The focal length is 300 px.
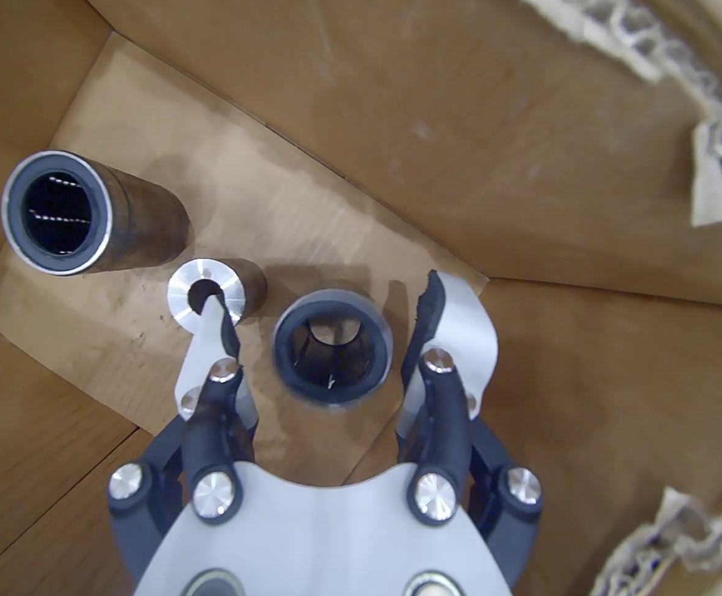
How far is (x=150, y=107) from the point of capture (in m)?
0.160

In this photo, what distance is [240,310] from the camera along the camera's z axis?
0.135 meters

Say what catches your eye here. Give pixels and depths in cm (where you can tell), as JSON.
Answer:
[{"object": "small silver bushing", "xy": [213, 290]}, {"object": "short dark cylinder", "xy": [329, 349]}, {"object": "long dark sleeve", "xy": [76, 212], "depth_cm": 12.6}]

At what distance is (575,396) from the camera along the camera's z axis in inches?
3.95

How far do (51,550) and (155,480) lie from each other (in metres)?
0.111

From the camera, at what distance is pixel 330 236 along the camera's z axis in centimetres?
18.1

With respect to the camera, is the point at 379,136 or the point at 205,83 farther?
the point at 205,83

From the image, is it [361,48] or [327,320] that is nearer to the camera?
[361,48]

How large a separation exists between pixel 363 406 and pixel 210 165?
18.2 cm

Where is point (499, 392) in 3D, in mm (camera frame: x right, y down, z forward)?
(60, 41, 132)

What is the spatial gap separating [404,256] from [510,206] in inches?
3.58

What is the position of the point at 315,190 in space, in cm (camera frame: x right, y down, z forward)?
(-2.9, -6.6, 17.6)

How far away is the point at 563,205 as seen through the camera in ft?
0.267

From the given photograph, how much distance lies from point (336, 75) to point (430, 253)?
12.1 centimetres

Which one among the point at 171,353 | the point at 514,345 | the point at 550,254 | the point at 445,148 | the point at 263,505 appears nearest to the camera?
the point at 263,505

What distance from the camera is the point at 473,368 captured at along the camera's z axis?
0.288 feet

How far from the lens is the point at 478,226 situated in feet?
0.430

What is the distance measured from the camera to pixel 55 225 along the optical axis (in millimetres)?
116
